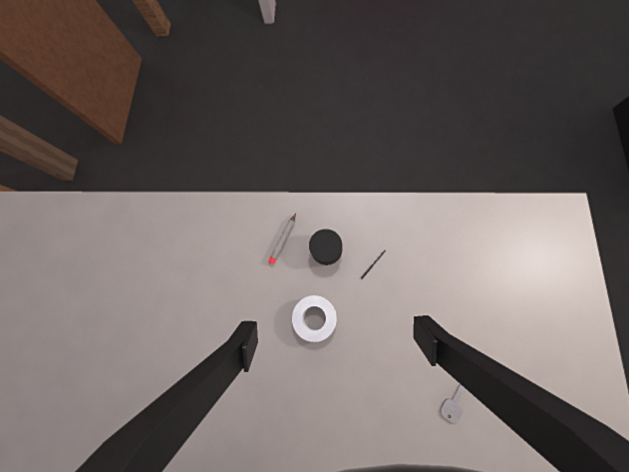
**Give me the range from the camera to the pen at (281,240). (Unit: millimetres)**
432 mm.

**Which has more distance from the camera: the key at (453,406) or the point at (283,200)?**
The point at (283,200).

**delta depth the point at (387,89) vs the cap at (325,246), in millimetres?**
1033 mm.

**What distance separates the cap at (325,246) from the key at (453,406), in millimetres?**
256 mm.

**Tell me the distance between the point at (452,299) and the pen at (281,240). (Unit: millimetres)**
253 mm.

